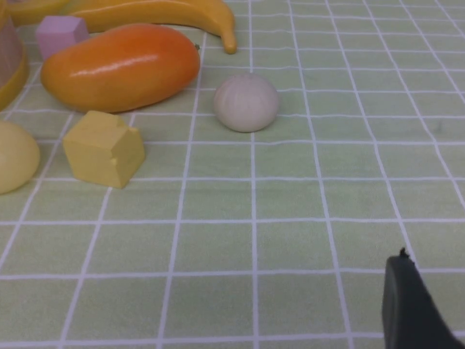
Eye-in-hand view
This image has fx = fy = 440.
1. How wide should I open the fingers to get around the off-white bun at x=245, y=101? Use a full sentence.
The off-white bun at x=245, y=101 is roughly 5.1 cm across.
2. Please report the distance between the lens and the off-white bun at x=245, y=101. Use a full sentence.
The z-distance from the camera to the off-white bun at x=245, y=101 is 32.5 cm.
